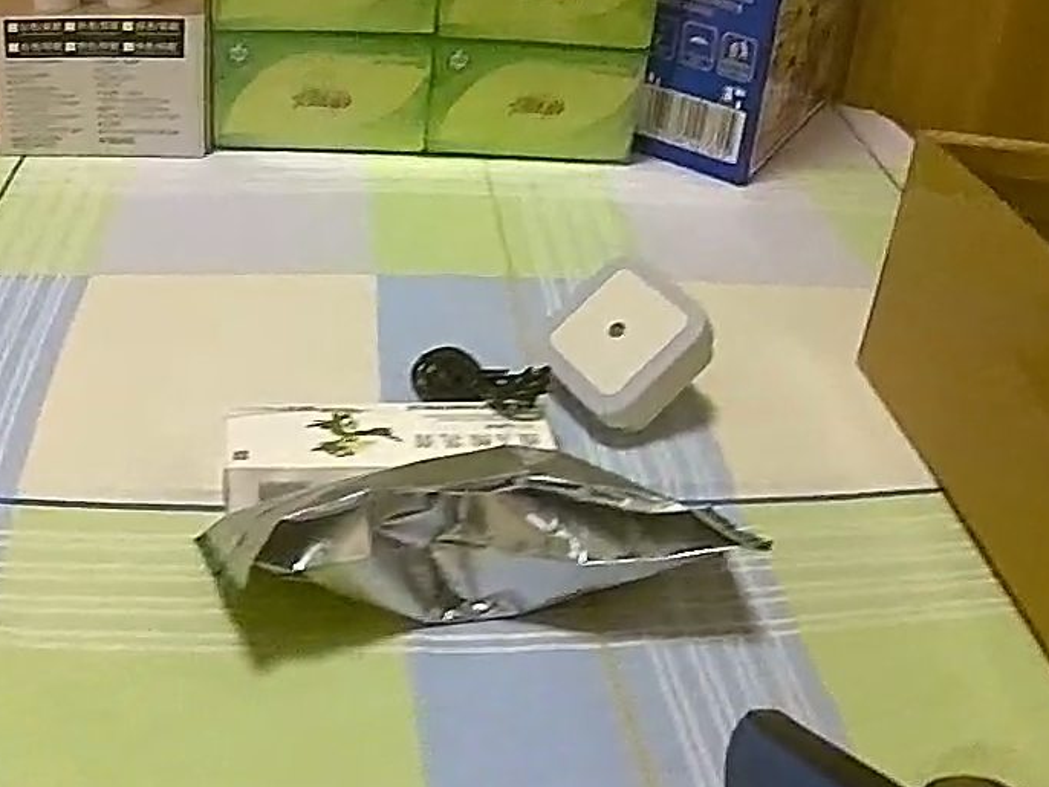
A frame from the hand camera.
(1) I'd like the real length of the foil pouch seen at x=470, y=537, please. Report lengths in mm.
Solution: It's 150 millimeters long.
